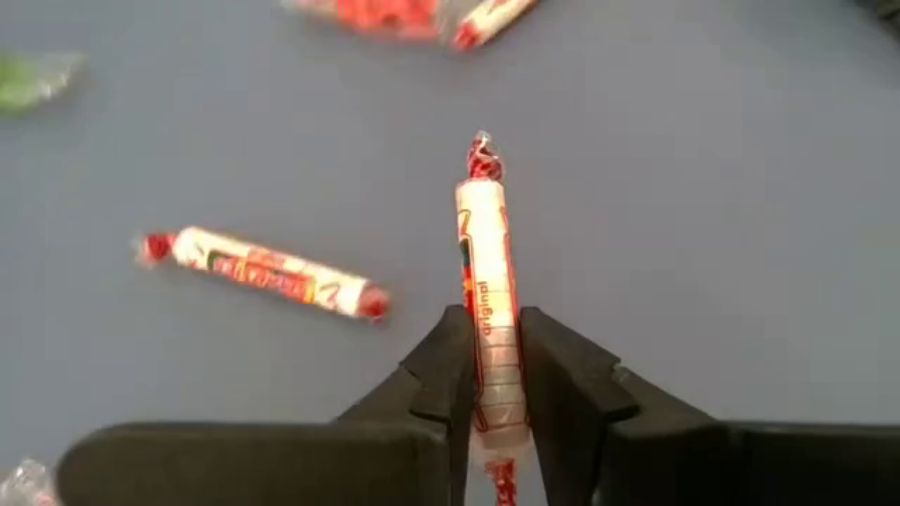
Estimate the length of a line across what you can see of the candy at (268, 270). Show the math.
Physical size: about 8.1 cm
Edge pixels: (142, 238), (389, 301)
Apparent size = sqrt((389 - 142)^2 + (301 - 238)^2) = 255 px
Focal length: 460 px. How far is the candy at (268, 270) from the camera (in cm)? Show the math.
Depth = focal length * physical size / apparent size = 460 * 8.1 / 255 = 14.6 cm
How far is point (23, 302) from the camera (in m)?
0.142
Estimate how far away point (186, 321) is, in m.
0.140
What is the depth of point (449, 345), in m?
0.082
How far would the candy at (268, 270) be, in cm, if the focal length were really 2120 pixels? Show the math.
Depth = focal length * physical size / apparent size = 2120 * 8.1 / 255 = 67.3 cm
